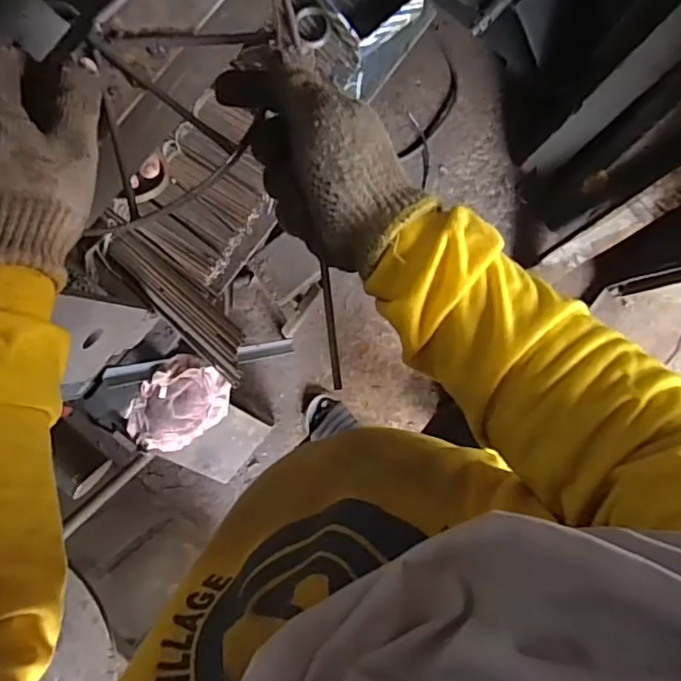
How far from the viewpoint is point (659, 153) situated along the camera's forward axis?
3.290ft

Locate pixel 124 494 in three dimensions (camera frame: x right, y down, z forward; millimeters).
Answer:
(-451, 321, 1247)

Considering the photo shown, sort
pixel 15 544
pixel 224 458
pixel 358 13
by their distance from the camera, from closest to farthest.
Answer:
pixel 15 544, pixel 358 13, pixel 224 458

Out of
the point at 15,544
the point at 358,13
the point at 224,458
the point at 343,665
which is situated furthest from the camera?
the point at 224,458

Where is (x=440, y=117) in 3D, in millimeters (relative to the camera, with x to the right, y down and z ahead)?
(223, -496, 1329)

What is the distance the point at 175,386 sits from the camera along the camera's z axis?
107.6 centimetres

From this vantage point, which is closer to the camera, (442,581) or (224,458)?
(442,581)

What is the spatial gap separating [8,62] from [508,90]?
114.6 cm

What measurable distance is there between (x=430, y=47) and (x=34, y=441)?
4.118 feet

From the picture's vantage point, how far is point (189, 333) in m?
0.92

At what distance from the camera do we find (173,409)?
1087 mm

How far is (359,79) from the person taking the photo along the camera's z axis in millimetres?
934

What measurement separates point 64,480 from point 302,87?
292 mm

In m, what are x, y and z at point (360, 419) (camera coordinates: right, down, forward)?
(0.046, 0.178, 1.340)

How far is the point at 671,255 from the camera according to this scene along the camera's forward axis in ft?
3.38

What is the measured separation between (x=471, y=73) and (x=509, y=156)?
0.647 ft

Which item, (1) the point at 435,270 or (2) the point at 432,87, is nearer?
(1) the point at 435,270

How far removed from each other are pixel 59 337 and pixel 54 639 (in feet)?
0.56

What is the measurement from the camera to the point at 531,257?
1355 millimetres

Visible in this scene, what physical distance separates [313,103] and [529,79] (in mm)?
1081

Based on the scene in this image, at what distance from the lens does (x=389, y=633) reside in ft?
0.71

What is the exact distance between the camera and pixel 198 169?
89.7cm
